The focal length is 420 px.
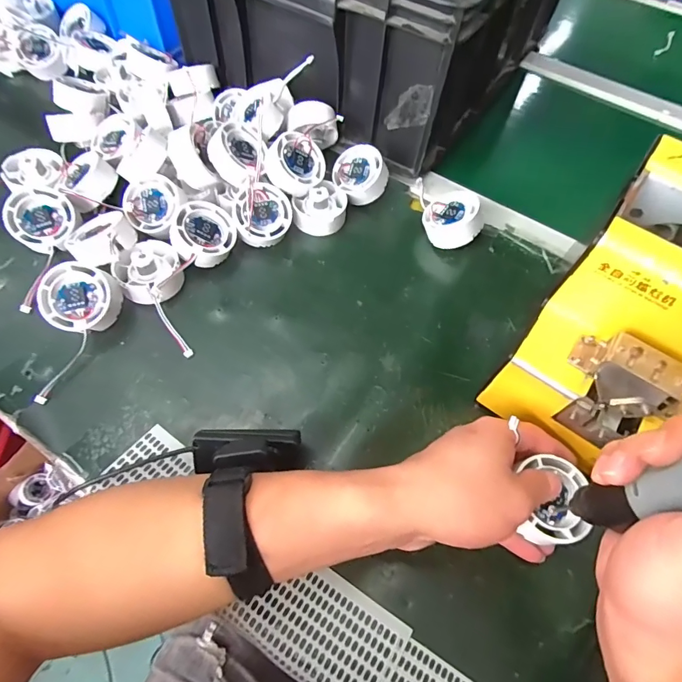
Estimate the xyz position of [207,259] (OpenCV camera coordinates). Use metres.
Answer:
(-0.119, -0.073, 0.377)

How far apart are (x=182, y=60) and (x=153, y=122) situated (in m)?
0.141

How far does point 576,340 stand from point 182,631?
1.553ft

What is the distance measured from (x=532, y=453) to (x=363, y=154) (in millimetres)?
323

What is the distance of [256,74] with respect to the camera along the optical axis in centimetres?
48.3

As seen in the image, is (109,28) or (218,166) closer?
(218,166)

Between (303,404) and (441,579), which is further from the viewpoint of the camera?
(303,404)

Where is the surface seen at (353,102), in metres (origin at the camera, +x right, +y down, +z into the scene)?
(0.014, -0.256, 0.453)

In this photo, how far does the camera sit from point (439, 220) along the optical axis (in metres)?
0.408

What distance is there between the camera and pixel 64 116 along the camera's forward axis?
45.5 cm

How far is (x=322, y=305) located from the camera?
388mm

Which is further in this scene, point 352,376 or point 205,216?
point 205,216

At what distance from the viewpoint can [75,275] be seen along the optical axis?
0.334 meters

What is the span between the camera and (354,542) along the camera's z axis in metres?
0.224

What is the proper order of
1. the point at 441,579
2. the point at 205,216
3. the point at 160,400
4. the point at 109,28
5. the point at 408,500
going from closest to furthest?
the point at 408,500
the point at 441,579
the point at 160,400
the point at 205,216
the point at 109,28

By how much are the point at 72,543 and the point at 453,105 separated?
512mm

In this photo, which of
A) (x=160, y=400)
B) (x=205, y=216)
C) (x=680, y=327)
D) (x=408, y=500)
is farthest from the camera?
(x=205, y=216)

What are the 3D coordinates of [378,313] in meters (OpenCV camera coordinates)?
(0.034, -0.025, 0.385)

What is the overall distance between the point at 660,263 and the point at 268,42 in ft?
1.443

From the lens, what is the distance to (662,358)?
0.249 m

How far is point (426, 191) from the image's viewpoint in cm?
46.2

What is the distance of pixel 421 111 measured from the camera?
0.409m

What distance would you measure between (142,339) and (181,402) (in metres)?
0.072
